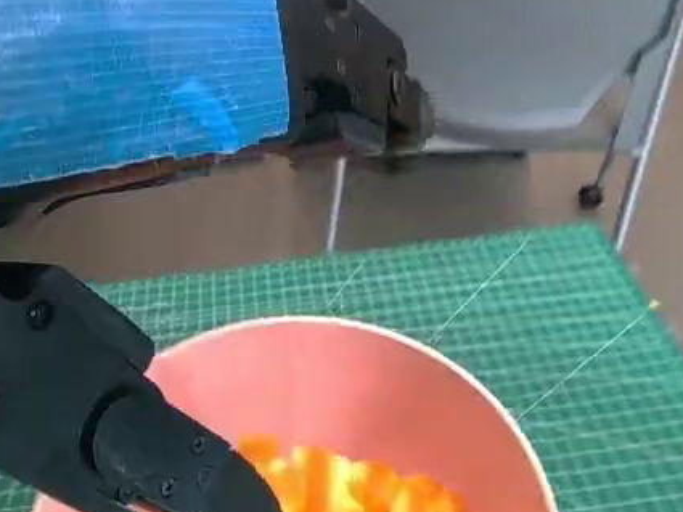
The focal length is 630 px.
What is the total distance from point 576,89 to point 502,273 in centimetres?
65.0

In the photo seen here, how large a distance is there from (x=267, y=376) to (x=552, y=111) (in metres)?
0.856

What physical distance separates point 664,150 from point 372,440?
1.629 m

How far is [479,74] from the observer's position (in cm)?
97.6

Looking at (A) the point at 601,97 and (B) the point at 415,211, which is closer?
(A) the point at 601,97

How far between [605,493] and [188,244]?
1.116 meters

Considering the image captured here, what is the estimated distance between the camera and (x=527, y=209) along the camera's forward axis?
141.5 cm

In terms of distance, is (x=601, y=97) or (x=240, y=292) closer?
(x=240, y=292)

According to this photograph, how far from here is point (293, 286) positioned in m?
0.452

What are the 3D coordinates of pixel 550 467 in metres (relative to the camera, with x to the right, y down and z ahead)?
(0.113, 0.115, 0.352)

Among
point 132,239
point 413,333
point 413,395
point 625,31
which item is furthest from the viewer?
point 132,239

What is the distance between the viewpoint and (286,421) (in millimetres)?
324

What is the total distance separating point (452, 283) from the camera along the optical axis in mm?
450

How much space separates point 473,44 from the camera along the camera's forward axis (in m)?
0.931

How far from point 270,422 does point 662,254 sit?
132.5 cm

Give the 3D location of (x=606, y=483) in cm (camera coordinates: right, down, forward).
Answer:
(14.0, 12.1, 34.4)

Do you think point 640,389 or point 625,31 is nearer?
point 640,389

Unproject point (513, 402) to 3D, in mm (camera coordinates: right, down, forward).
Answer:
(101, 87, 382)

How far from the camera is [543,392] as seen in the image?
0.385m

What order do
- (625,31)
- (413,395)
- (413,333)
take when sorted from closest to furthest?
(413,395) → (413,333) → (625,31)

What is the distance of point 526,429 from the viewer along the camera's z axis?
0.369m

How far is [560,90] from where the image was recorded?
99.7 centimetres
